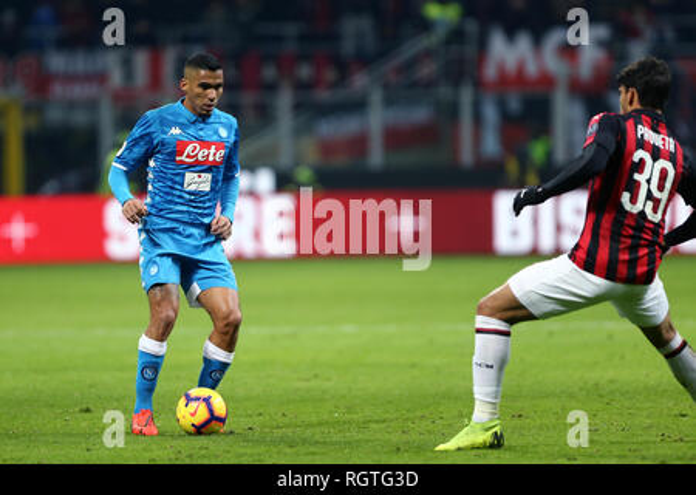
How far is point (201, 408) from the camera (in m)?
13.07
